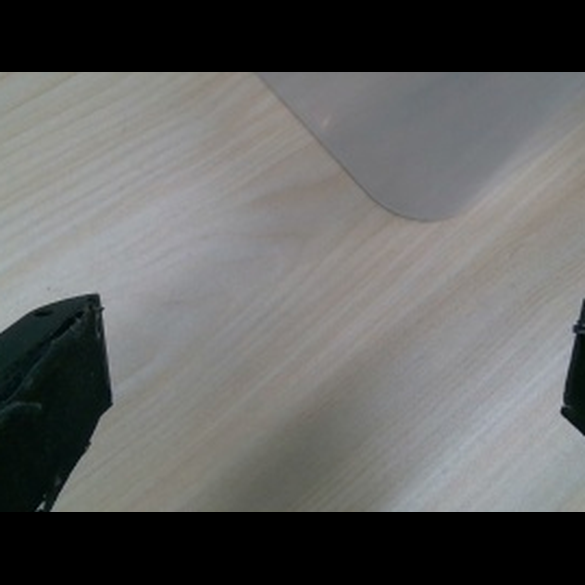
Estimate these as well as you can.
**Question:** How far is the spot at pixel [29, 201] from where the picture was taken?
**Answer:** Somewhere near 18.1 centimeters.

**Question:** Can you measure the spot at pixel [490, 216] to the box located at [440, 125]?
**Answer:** About 4.7 centimeters.

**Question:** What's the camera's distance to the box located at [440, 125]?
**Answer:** Depth: 20.4 centimeters.

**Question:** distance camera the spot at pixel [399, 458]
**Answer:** About 16.0 centimeters.

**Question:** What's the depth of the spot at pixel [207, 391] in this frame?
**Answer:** 16.3 centimeters or so.

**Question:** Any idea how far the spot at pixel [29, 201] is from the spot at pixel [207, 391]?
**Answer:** 10.1 centimeters

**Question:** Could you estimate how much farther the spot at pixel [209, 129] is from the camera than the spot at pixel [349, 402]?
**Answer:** Close to 3.1 centimeters.

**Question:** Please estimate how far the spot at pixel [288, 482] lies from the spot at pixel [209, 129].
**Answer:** Looks like 14.0 centimeters.

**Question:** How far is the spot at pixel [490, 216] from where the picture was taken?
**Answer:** Roughly 19.2 centimeters from the viewpoint.

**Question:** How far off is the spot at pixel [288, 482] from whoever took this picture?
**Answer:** Approximately 15.6 centimeters.

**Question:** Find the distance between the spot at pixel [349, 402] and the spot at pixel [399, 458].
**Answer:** Roughly 2.5 centimeters in a straight line.

